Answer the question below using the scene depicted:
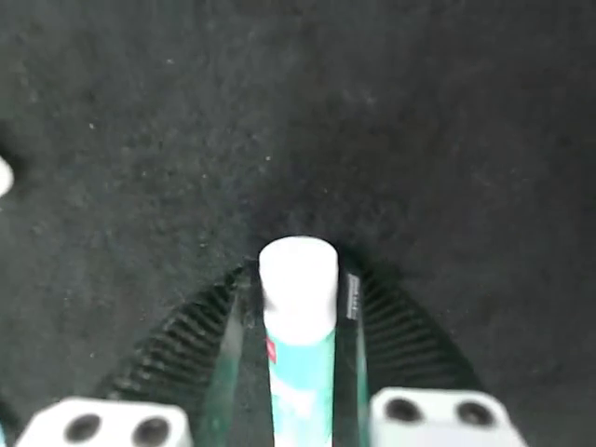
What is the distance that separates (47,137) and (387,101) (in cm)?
8.4

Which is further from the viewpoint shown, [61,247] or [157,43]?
[61,247]

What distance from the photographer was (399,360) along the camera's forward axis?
9.0 cm

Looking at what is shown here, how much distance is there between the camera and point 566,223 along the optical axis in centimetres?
10.9

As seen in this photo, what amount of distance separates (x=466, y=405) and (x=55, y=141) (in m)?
0.110

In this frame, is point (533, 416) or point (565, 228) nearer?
point (565, 228)

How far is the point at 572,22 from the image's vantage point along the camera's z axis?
8.6cm

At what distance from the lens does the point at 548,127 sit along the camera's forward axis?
9.7cm

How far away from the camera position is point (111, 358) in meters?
0.144

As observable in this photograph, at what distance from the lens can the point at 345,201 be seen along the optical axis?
0.361 feet

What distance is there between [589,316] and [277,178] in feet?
0.322

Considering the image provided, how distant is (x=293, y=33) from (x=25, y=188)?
0.271ft

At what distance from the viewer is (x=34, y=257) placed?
126 millimetres

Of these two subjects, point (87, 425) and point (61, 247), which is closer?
point (87, 425)

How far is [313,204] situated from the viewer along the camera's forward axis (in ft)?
0.364

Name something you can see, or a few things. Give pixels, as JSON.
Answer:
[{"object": "white cap", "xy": [298, 280]}]

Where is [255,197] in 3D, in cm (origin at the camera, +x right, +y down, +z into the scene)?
(-1.0, -0.6, 11.1)

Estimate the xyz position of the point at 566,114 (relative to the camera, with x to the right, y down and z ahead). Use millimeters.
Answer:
(62, -24, 95)
